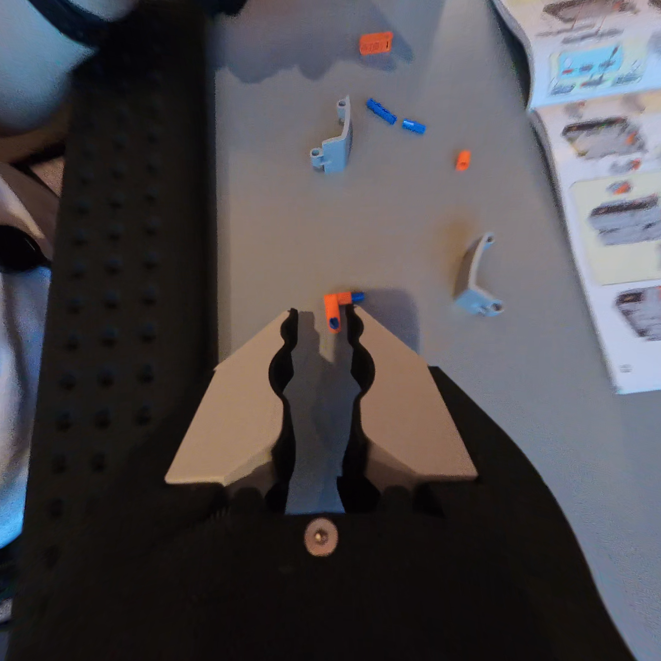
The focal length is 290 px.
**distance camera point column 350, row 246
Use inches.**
7.3

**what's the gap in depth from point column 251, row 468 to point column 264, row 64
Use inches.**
6.2

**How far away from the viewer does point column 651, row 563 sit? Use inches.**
5.4

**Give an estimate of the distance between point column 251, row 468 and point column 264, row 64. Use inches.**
11.1

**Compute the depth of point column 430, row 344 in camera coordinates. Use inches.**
6.6

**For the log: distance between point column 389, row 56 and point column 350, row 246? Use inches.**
6.0

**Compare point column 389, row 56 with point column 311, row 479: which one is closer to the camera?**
point column 311, row 479

